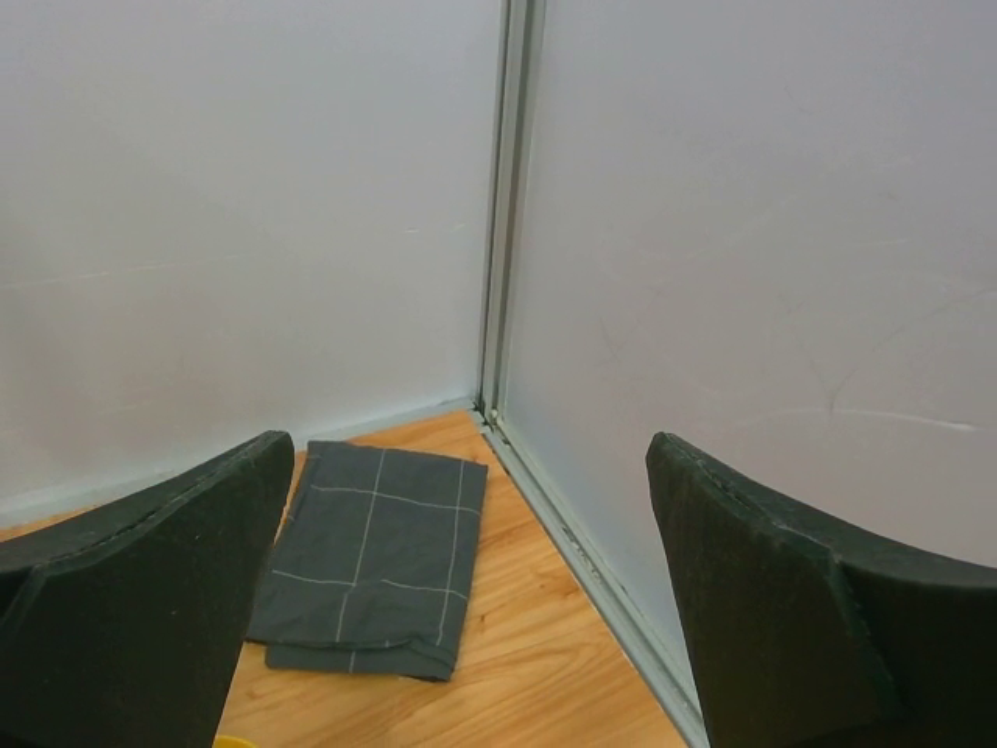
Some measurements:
How far is the grey cloth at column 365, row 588 beyond where the jaws currently end, along the gripper axis in cm?
Answer: 11.7 centimeters
From the wrist camera, does the grey cloth show up left or right of the gripper?
Answer: Left
